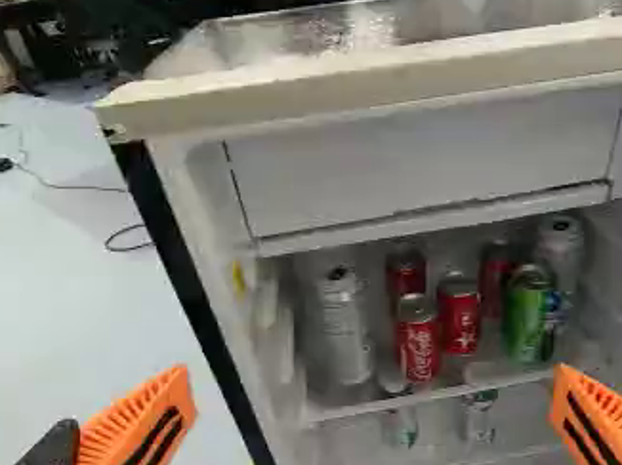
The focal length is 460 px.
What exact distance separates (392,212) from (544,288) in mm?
224

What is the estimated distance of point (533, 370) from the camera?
53.5 centimetres

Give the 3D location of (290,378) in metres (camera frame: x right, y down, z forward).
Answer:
(-0.022, 0.165, 0.505)

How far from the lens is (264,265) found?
50.2cm

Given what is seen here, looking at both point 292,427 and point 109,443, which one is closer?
point 109,443

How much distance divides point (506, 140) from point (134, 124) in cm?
27.7

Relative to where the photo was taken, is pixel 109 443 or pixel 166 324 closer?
pixel 109 443

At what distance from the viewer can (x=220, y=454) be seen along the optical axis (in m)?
0.970

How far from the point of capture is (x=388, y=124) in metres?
0.355

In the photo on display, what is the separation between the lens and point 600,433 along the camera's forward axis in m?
0.127

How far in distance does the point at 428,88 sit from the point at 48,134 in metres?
3.988

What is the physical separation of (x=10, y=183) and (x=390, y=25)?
298.2 centimetres

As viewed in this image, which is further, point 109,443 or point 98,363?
point 98,363

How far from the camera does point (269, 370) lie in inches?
17.21

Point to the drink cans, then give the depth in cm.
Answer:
(460, 315), 54.2 cm

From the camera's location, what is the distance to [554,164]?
389mm

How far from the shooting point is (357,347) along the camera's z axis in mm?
534

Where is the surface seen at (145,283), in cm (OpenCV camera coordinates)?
(-55.6, 18.2, 164.5)
